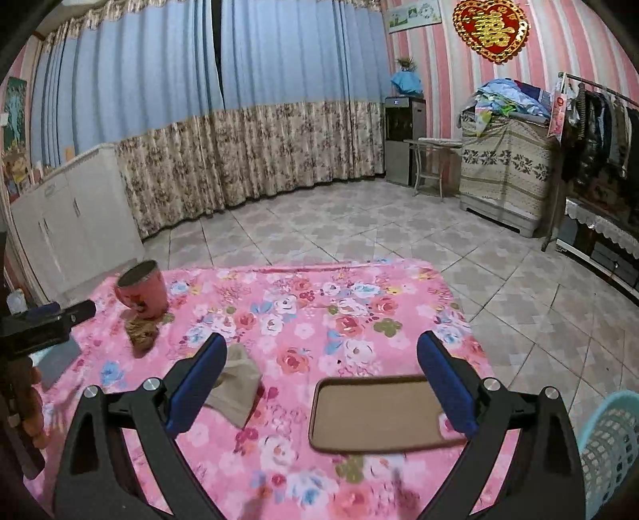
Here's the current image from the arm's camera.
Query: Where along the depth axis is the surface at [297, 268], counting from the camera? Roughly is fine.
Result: 39 centimetres.
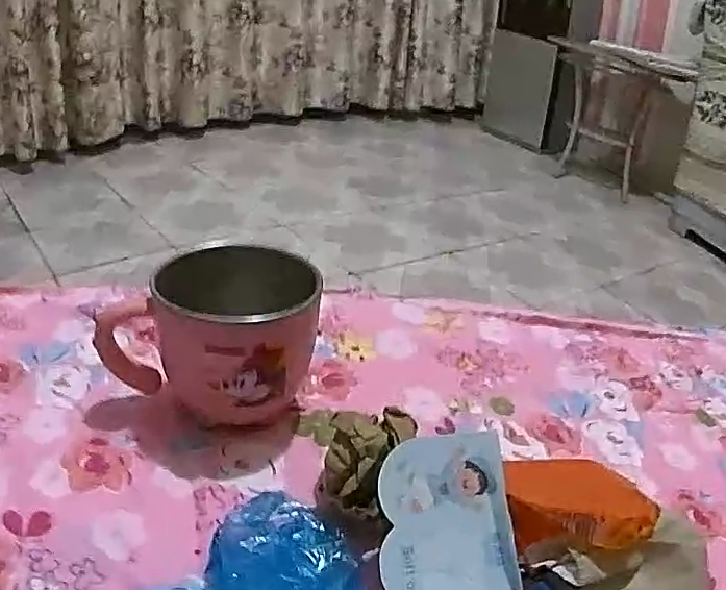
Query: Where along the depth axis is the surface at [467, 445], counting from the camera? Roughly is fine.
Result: 24 centimetres.
